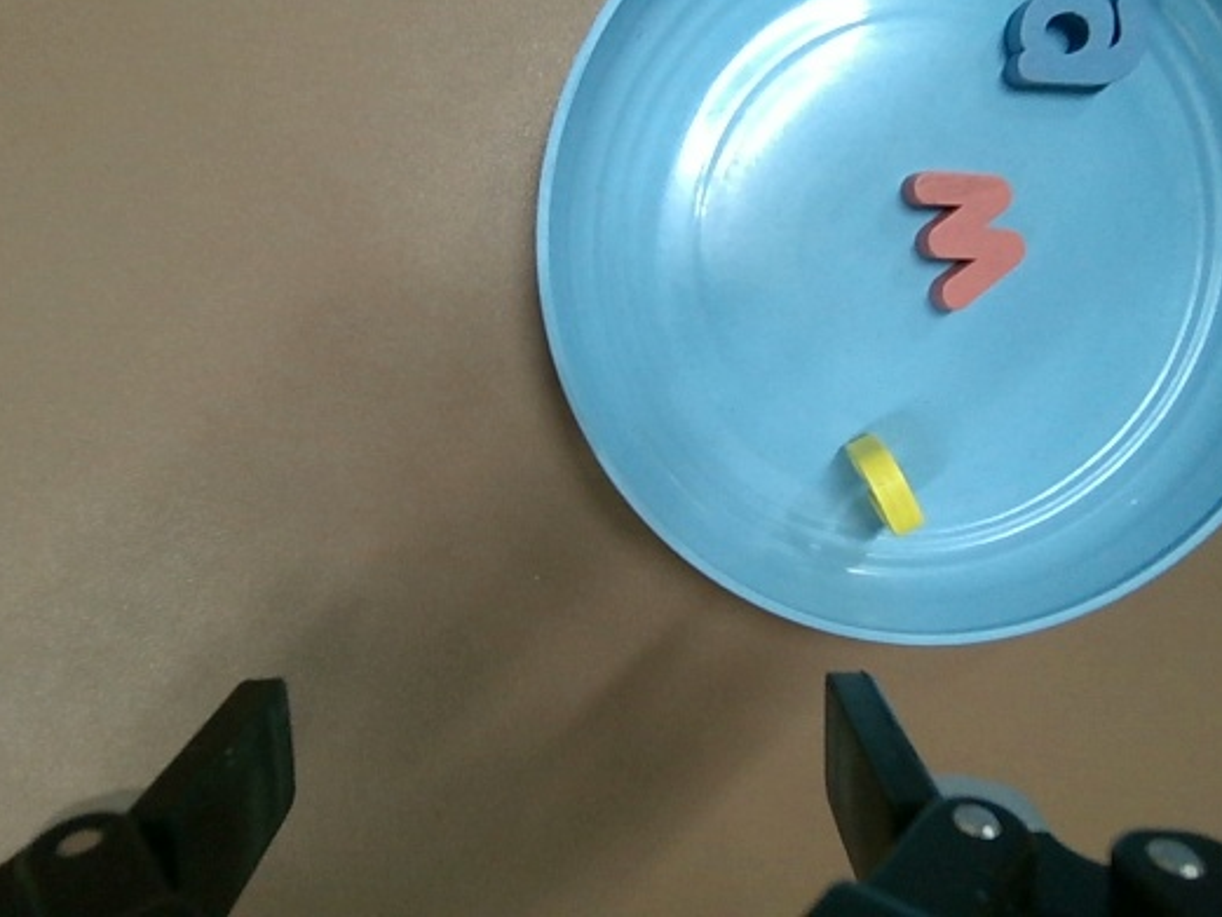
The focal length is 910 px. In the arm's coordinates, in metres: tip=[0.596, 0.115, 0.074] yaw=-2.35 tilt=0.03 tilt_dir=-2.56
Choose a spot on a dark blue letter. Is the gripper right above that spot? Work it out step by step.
Dark blue letter: pixel (1070, 38)
Spot straight below the gripper: (568, 545)
Offset right in the picture: about 0.130 m
Offset up in the picture: about 0.131 m
Picture right, in the arm's axes = (cos(yaw), sin(yaw)) = (cos(-2.35), sin(-2.35)) = (-0.703, -0.711)
Picture up, in the arm's axes = (-sin(yaw), cos(yaw)) = (0.711, -0.703)
Move = offset right * picture right + offset up * picture up = 0.130 * (-0.703, -0.711) + 0.131 * (0.711, -0.703) = (0.002, -0.185) m
Target = tip + move = (0.596, 0.115) + (0.002, -0.185) = (0.598, -0.070) m
Distance to move = sqrt(0.002^2 + (-0.185)^2) = 0.185 m
Lined up (within 0.02 m)? 0.185 >= 0.02, so no
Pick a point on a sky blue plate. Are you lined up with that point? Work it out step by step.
Sky blue plate: pixel (697, 102)
Spot straight below the gripper: (568, 545)
Offset right in the picture: about 0.034 m
Offset up in the picture: about 0.115 m
Picture right, in the arm's axes = (cos(yaw), sin(yaw)) = (cos(-2.35), sin(-2.35)) = (-0.703, -0.711)
Picture up, in the arm's axes = (-sin(yaw), cos(yaw)) = (0.711, -0.703)
Move = offset right * picture right + offset up * picture up = 0.034 * (-0.703, -0.711) + 0.115 * (0.711, -0.703) = (0.058, -0.105) m
Target = tip + move = (0.596, 0.115) + (0.058, -0.105) = (0.654, 0.010) m
Distance to move = sqrt(0.058^2 + (-0.105)^2) = 0.120 m
Lined up (within 0.02 m)? 0.120 >= 0.02, so no
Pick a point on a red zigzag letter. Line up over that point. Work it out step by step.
Red zigzag letter: pixel (965, 240)
Spot straight below the gripper: (568, 545)
Offset right in the picture: about 0.102 m
Offset up in the picture: about 0.081 m
Picture right, in the arm's axes = (cos(yaw), sin(yaw)) = (cos(-2.35), sin(-2.35)) = (-0.703, -0.711)
Picture up, in the arm's axes = (-sin(yaw), cos(yaw)) = (0.711, -0.703)
Move = offset right * picture right + offset up * picture up = 0.102 * (-0.703, -0.711) + 0.081 * (0.711, -0.703) = (-0.014, -0.129) m
Target = tip + move = (0.596, 0.115) + (-0.014, -0.129) = (0.582, -0.014) m
Distance to move = sqrt((-0.014)^2 + (-0.129)^2) = 0.130 m
Already lined up (within 0.02 m)? 0.130 >= 0.02, so no
